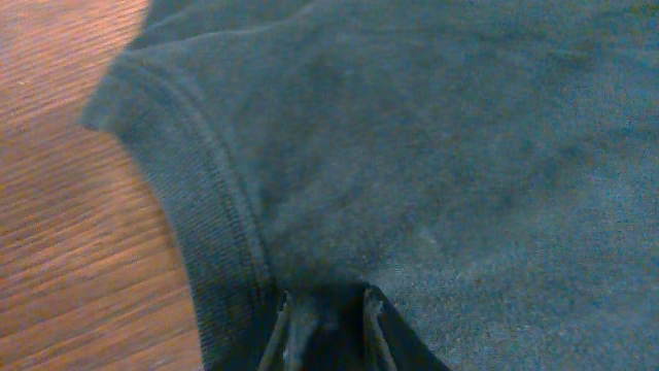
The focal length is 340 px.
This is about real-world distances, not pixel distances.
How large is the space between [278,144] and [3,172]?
0.333 feet

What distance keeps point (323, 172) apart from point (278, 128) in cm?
2.2

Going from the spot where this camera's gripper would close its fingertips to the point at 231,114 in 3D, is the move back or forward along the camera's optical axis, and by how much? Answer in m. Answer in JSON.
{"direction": "forward", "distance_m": 0.022}

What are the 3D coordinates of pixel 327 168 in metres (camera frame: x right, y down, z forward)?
(-0.001, -0.006, 0.112)

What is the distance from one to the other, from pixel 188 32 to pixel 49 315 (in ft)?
0.358

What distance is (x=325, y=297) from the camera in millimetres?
102

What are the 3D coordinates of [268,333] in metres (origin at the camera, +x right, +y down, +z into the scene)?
(-0.013, 0.030, 0.067)

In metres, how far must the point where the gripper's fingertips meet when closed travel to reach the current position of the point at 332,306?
0.008

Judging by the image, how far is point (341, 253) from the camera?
0.104m

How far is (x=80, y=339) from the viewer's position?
0.347 ft

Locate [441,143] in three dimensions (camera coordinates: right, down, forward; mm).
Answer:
(38, -14, 114)

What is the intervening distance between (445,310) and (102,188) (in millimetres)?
121

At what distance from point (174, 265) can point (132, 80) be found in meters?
0.069

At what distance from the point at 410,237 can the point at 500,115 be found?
5.4cm

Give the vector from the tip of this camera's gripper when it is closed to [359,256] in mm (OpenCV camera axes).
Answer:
(10, -12, 9)

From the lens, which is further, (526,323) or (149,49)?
(149,49)

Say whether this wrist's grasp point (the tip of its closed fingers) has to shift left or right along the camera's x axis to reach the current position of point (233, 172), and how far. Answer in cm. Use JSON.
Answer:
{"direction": "left", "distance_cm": 3.2}

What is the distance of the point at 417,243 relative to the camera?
10.5 centimetres

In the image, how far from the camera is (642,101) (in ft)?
0.380

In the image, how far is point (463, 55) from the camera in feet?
0.398

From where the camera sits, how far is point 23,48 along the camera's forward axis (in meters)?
0.130

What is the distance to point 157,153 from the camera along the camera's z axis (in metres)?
0.115

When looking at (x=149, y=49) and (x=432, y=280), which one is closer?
(x=432, y=280)

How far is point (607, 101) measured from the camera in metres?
0.116
